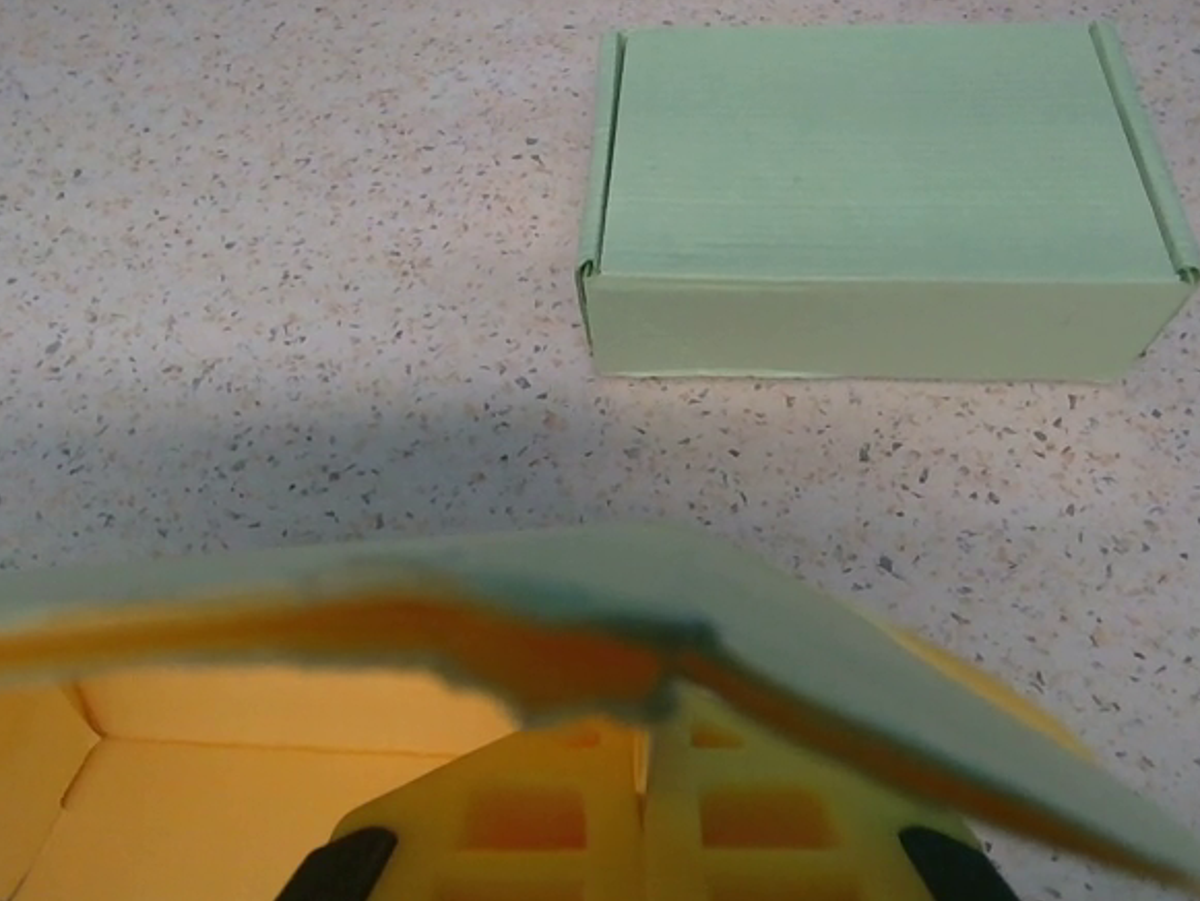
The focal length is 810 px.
The yellow paper box seen at (147, 790) — depth?
1) 0.182 metres 2) 0.101 metres
1

Measure how far the pale green box seen at (905, 201) and the yellow paper box seen at (147, 790) are from each other.
1) 0.153 metres 2) 0.231 metres
2

Wider than 0.4 metres? I mean the pale green box seen at (905, 201).
1) Yes 2) No
2

